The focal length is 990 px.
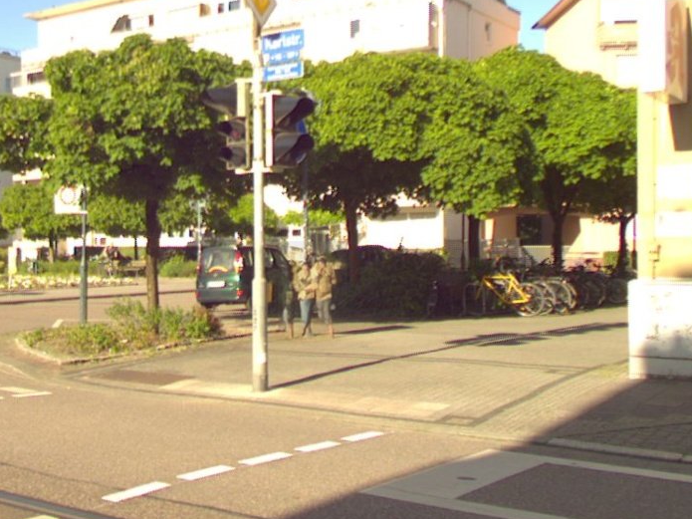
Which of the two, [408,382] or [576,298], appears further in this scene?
[576,298]

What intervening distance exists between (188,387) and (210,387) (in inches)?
11.8

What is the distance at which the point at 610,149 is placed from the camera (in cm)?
2650

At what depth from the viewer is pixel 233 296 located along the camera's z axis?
24.8 meters

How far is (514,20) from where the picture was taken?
6438 centimetres

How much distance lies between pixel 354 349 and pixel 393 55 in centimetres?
826

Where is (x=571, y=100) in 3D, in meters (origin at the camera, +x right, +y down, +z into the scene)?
(5.36, -3.83, 26.25)

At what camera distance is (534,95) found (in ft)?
85.2

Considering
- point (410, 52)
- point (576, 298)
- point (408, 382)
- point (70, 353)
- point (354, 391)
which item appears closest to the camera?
point (354, 391)

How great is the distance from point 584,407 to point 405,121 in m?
10.9

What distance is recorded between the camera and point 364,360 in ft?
41.9

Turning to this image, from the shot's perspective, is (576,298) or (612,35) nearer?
(576,298)

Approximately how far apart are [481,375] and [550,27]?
57920 mm

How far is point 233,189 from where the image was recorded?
1847 centimetres

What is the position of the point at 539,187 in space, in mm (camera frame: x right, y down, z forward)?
(3896, -1484, 22191)

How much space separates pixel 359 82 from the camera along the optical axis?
19728 mm

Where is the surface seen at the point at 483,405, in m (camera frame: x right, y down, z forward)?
(1.19, 1.28, 9.53)

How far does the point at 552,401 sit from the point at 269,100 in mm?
3916

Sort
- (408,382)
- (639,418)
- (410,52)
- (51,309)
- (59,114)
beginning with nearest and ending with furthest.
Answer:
(639,418)
(408,382)
(59,114)
(410,52)
(51,309)

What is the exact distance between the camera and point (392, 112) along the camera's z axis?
1960 cm

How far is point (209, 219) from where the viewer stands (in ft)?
147

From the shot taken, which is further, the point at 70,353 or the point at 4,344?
the point at 4,344

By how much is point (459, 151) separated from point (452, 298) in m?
3.39
